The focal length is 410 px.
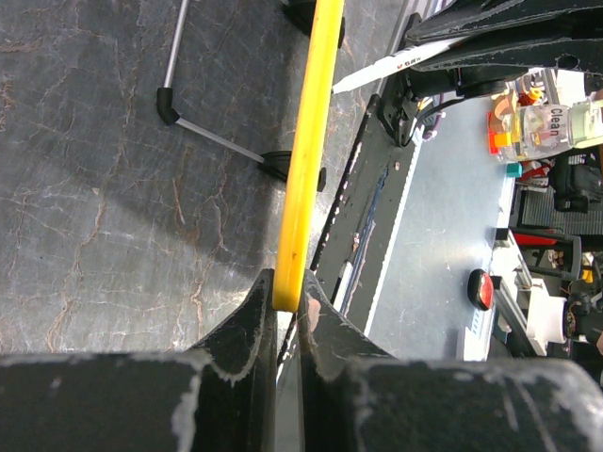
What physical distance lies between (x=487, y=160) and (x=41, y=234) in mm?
821

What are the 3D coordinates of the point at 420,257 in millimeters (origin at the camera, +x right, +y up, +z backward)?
(173, -46, -595)

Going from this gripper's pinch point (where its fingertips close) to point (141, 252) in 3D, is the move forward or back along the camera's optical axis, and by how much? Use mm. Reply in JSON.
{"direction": "forward", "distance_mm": 123}

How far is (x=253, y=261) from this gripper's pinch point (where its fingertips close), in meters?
0.203

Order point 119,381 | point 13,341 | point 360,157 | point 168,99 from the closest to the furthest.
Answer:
point 119,381 < point 13,341 < point 168,99 < point 360,157

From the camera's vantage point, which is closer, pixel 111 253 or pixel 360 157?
pixel 111 253

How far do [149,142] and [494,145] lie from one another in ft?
2.569

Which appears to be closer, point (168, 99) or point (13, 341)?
point (13, 341)

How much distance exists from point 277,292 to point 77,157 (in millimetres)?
194

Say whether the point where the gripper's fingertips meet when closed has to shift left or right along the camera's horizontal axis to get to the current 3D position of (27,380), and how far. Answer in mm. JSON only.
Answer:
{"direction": "left", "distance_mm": 17}

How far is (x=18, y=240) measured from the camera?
217mm

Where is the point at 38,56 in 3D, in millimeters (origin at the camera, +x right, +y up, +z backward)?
(-149, 96, -225)

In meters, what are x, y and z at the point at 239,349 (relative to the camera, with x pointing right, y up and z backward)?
(-0.012, -0.024, -0.078)

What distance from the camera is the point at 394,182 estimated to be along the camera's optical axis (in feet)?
1.764

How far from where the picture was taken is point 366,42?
492mm

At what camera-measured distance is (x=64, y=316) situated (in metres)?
0.235

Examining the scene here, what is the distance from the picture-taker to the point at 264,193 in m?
0.360

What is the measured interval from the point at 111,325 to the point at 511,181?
96.1 cm

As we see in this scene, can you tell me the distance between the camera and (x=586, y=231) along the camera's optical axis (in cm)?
376.2

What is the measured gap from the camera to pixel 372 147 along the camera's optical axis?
49.9cm

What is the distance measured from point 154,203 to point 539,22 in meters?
0.254

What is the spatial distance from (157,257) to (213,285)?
2.13 inches

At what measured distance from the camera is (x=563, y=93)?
0.921 m

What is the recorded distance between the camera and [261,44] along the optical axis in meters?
0.357

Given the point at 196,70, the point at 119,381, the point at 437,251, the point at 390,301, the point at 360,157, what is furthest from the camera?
the point at 437,251

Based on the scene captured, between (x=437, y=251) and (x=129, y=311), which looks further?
(x=437, y=251)

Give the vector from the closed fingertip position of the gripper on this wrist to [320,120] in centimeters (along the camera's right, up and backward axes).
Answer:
(1.0, 4.3, 5.7)
